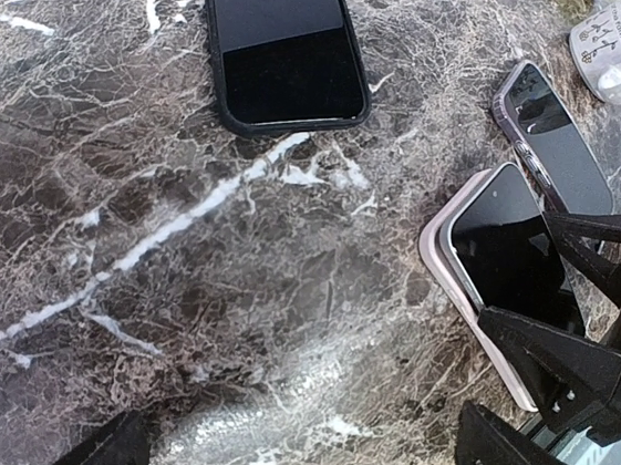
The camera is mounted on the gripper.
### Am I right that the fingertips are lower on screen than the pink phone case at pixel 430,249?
Yes.

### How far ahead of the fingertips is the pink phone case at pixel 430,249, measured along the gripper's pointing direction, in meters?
0.102m along the approach axis.

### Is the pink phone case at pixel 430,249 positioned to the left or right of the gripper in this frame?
Hmm, right.

